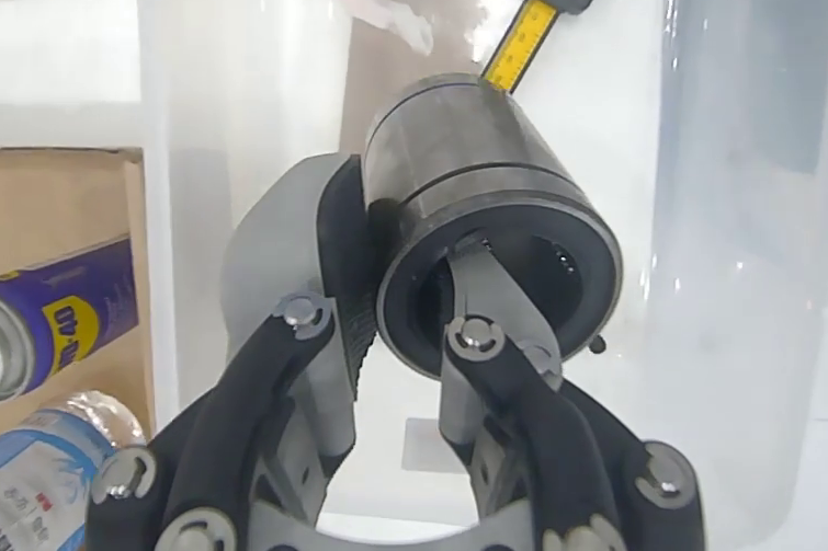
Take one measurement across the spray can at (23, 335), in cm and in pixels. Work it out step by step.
Actual size ≈ 4.2 cm
Opposite edges: (4, 275), (39, 385)
Size in pixels = sqrt((39 - 4)^2 + (385 - 275)^2) = 115 px
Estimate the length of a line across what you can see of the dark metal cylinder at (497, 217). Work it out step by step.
Actual size ≈ 4.8 cm
Opposite edges: (372, 236), (591, 204)
Size in pixels = sqrt((591 - 372)^2 + (236 - 204)^2) = 221 px
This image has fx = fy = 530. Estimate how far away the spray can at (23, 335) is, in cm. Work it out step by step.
Depth = focal length * actual size / size in pixels = 530 * 4.2 / 115 = 19.4 cm
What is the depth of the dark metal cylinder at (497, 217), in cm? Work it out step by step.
Depth = focal length * actual size / size in pixels = 530 * 4.8 / 221 = 11.5 cm
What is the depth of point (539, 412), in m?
0.079
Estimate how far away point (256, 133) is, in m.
0.252
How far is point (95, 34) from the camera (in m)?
0.257
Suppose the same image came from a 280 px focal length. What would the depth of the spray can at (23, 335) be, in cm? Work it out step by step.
Depth = focal length * actual size / size in pixels = 280 * 4.2 / 115 = 10.2 cm
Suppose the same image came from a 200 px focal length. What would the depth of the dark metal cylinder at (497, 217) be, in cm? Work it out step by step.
Depth = focal length * actual size / size in pixels = 200 * 4.8 / 221 = 4.3 cm
